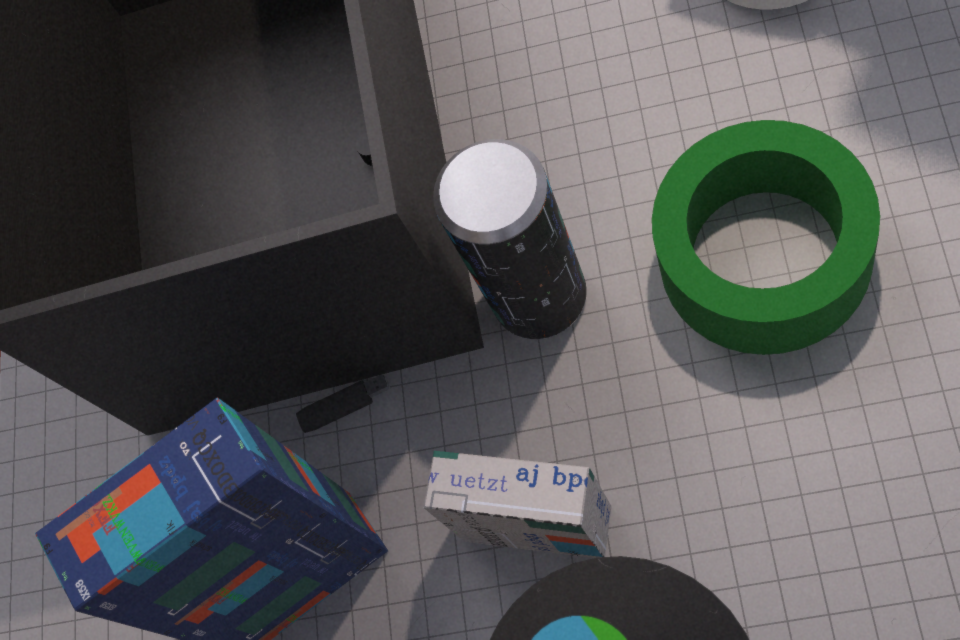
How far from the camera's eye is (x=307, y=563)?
1.944 ft

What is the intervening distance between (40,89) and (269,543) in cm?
29.2

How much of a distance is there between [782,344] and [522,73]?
23.1cm

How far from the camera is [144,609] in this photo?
1.715 feet

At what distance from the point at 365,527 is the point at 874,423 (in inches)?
10.27

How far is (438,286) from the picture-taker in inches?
23.43

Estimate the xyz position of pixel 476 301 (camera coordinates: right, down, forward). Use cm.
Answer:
(-0.2, -1.0, 68.8)

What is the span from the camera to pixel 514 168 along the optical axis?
559 millimetres

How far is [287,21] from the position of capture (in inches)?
30.85

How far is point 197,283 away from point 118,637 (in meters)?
0.231

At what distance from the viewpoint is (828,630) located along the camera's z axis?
585 millimetres

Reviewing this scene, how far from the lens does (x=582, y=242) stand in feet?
2.251

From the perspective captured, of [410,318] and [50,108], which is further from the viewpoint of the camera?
[50,108]

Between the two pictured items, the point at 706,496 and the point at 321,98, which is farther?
the point at 321,98

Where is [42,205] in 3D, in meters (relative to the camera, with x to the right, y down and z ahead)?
(-0.225, -0.059, 0.635)

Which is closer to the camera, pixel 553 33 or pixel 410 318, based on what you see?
pixel 410 318

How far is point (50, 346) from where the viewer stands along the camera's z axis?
1.891ft
